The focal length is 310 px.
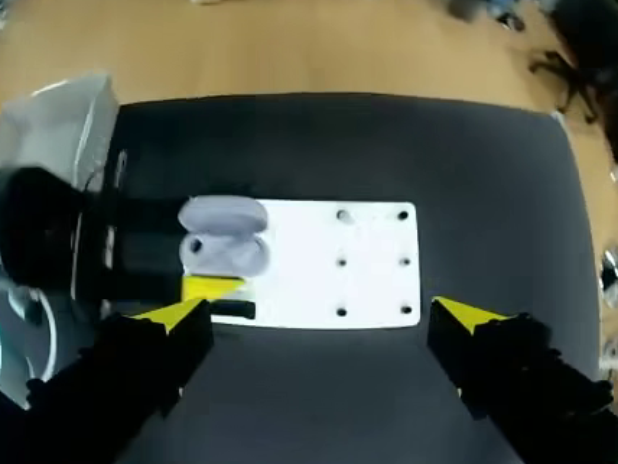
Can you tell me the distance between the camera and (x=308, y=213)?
389 millimetres

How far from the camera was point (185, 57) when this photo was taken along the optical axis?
4.476 feet

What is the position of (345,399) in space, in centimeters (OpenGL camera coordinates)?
(4.2, -21.3, -34.2)

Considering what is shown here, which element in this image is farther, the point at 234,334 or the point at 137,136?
the point at 137,136

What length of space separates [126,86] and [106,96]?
4.298 feet

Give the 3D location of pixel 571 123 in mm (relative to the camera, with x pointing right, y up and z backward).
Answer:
(1650, 632, -1308)

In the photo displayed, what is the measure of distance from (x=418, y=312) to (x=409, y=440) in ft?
0.60

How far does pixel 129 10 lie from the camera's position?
1.48m

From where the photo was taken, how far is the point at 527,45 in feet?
4.69

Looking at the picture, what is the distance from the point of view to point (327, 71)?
133.5cm

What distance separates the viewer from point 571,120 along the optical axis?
131.2 centimetres

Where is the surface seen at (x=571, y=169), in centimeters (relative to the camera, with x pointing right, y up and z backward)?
(49.3, 10.1, -41.1)

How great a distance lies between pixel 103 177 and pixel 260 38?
1.36 m

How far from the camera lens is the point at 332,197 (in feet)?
1.31

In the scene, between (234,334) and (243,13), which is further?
(243,13)

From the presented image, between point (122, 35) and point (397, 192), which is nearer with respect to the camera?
point (397, 192)

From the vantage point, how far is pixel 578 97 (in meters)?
1.35

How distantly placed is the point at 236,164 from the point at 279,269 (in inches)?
6.24

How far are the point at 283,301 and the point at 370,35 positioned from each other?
158.5 cm

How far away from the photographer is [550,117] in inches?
17.15

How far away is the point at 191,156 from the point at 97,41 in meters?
2.02

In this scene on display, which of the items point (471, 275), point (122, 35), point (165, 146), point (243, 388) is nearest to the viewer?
point (243, 388)

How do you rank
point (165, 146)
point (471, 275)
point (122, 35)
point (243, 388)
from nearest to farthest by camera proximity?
point (243, 388), point (471, 275), point (165, 146), point (122, 35)
